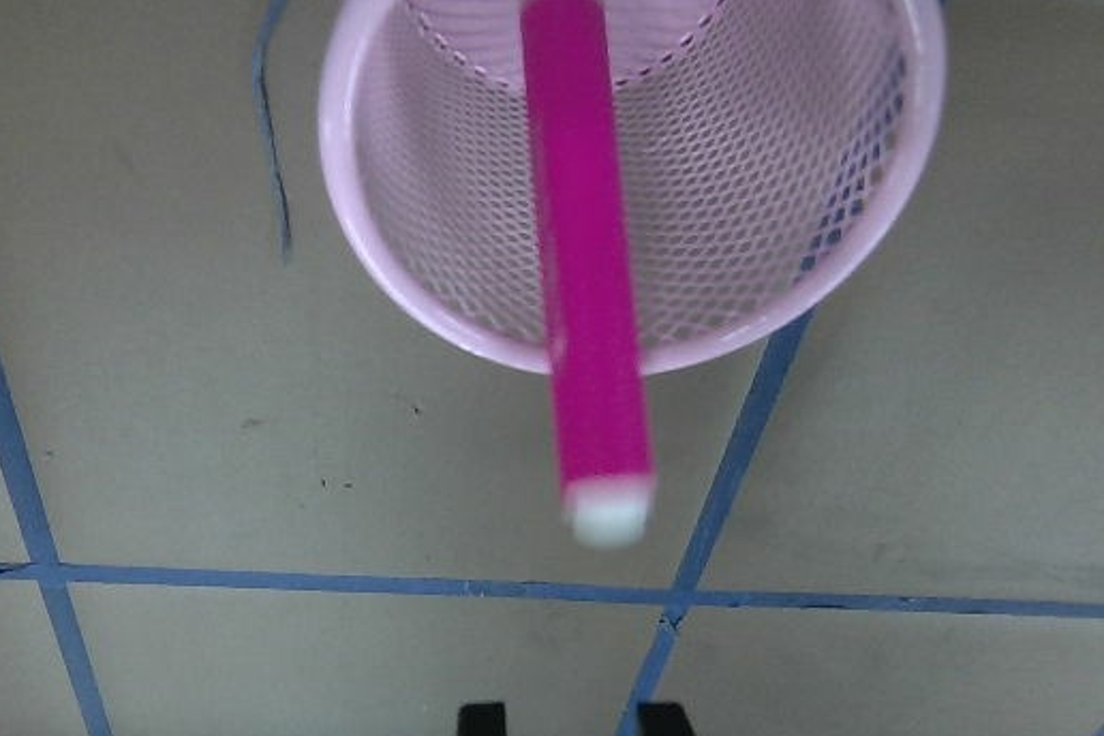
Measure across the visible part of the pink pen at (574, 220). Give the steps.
Real size ≈ 1.4 cm
Edge pixels: (538, 224), (623, 216)
Size in pixels = √((623 − 538)² + (224 − 216)²) = 85 px
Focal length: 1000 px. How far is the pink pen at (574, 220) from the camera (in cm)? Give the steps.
Distance from the camera = focal length × real size ÷ size in pixels = 1000 × 1.4 ÷ 85 = 16.5 cm
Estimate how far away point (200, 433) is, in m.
0.321
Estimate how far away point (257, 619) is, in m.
0.394
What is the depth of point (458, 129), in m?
0.211
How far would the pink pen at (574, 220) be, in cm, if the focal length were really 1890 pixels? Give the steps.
Distance from the camera = focal length × real size ÷ size in pixels = 1890 × 1.4 ÷ 85 = 31.1 cm
